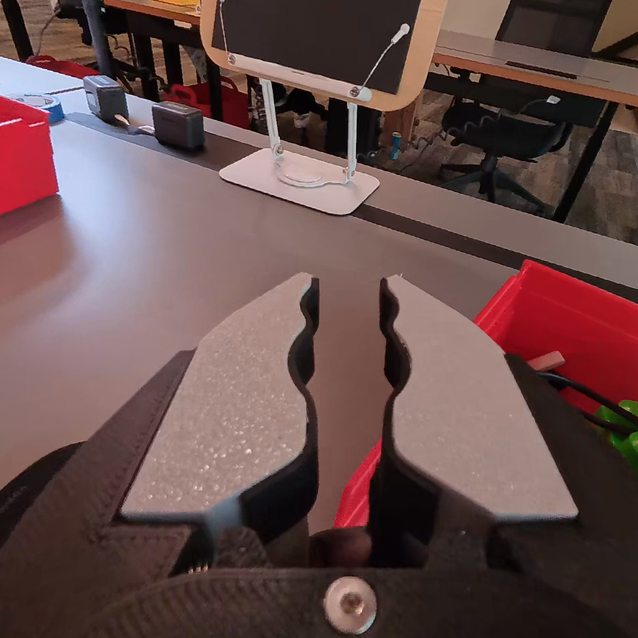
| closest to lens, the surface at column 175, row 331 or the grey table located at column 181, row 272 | The surface at column 175, row 331 |
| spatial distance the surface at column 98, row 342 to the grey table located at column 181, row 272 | 12.4 centimeters |
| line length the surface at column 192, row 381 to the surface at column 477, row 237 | 59.6 centimeters |
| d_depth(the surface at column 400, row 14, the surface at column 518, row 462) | 42.8 centimeters |
